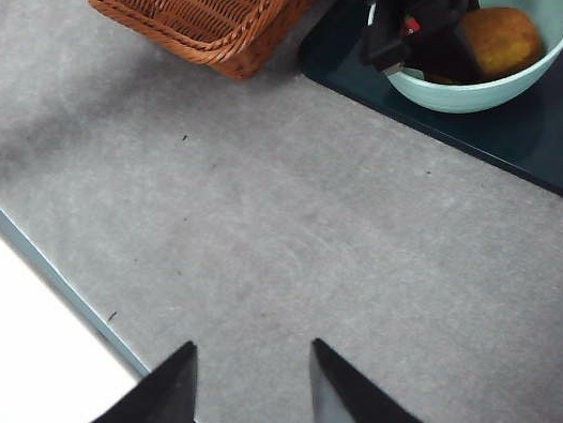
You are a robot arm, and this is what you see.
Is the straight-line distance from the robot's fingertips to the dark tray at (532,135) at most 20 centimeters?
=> no
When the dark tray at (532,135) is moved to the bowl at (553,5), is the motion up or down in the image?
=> up
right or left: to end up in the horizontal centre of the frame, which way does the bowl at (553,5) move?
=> left
